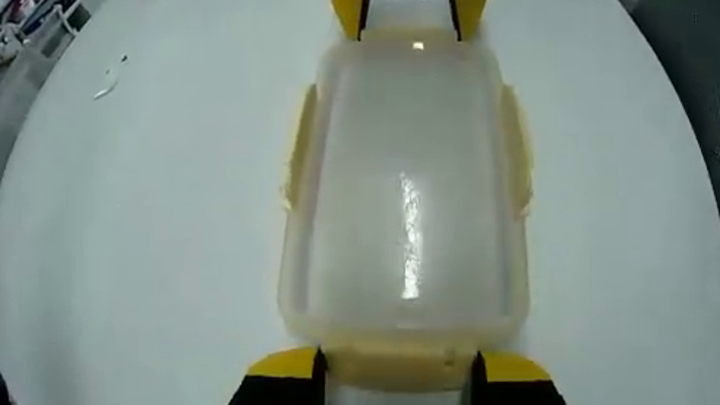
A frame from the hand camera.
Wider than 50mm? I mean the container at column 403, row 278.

yes

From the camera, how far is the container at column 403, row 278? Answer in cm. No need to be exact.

I'd say 13cm.

